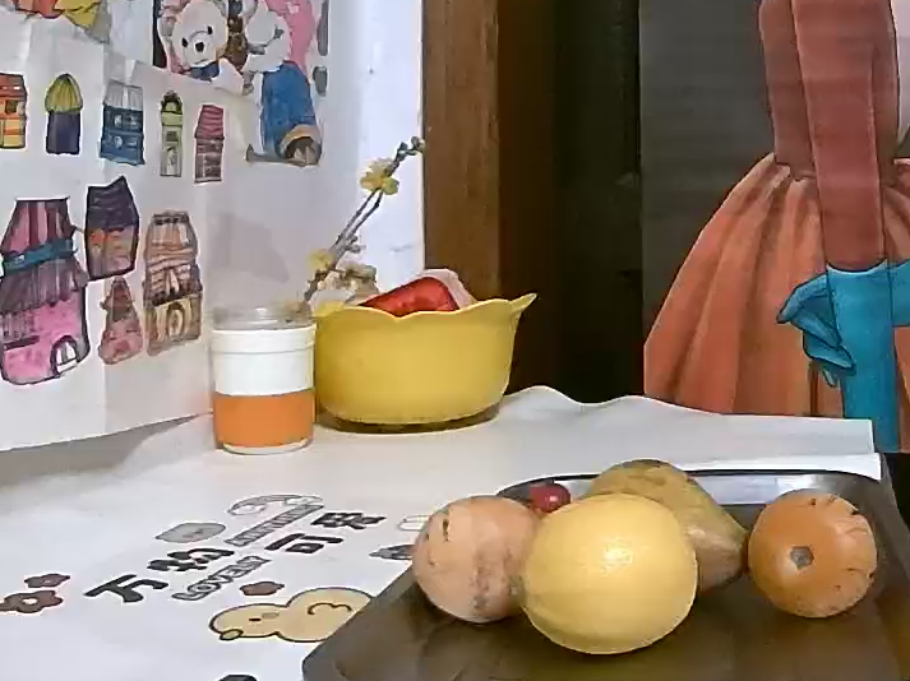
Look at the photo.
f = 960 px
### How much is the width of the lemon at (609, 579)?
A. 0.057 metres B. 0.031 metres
A

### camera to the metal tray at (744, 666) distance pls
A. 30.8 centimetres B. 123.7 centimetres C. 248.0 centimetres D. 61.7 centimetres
A

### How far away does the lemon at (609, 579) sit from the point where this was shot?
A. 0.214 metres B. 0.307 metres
B

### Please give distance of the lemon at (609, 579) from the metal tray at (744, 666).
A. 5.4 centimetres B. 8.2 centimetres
A

